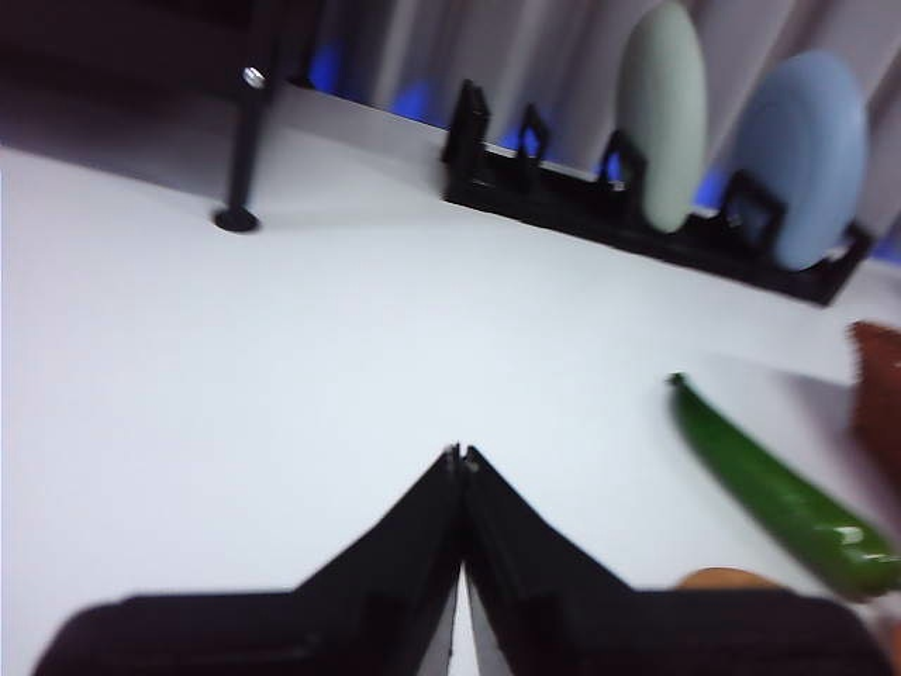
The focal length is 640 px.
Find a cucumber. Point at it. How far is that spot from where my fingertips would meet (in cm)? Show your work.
Where the fingertips would meet: pixel (460, 468), depth: about 13.3 cm
Cucumber: pixel (775, 486), depth: about 32.2 cm
Ahead = object depth - fingertip depth = 32.2 - 13.3 = 18.9 cm
Right of the fingertips: about 15.7 cm
Down from the fingertips: about 4.7 cm
Straight-line distance = sqrt(ahead^2 + right^2 + down^2) = sqrt(18.9^2 + 15.7^2 + 4.7^2) = 25.0 cm
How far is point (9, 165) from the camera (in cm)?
37.5
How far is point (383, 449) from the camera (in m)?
0.284
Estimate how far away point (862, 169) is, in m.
0.528
